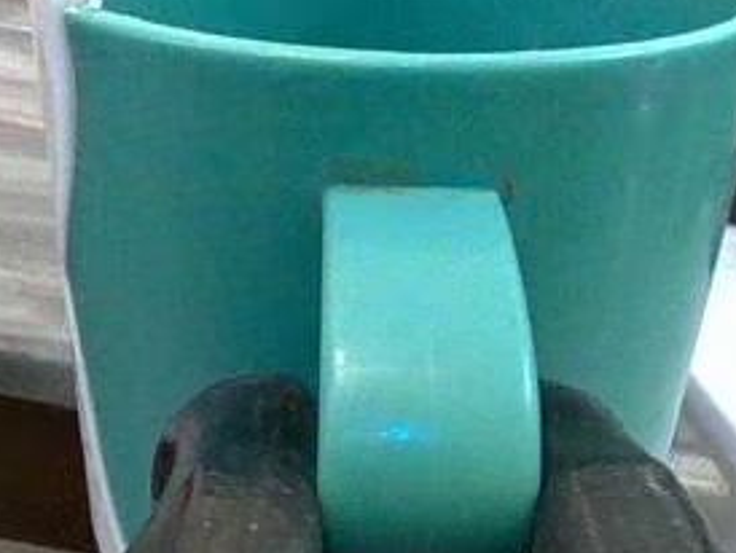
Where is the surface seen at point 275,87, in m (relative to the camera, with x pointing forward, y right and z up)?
(0.091, -0.008, 0.016)

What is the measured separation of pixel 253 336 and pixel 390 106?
28mm

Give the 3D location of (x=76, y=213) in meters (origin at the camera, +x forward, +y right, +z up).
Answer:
(0.115, -0.031, 0.007)

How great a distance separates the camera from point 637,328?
0.114 m

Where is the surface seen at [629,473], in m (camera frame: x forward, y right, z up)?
(0.076, 0.018, -0.014)

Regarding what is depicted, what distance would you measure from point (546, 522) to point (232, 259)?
0.042 m

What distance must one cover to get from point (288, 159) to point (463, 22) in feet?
0.283

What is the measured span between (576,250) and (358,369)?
35 mm

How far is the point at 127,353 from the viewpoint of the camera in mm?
117

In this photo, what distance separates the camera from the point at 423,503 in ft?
0.234

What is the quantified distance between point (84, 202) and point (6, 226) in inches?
10.48

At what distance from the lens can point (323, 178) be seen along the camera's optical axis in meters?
0.094

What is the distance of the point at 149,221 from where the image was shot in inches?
4.10

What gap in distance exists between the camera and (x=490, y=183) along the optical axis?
0.096 meters

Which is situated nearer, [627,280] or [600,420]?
[600,420]

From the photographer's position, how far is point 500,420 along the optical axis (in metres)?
0.073

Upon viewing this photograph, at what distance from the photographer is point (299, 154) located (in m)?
0.093

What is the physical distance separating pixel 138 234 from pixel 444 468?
0.047 metres

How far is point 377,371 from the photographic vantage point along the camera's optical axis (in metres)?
0.075
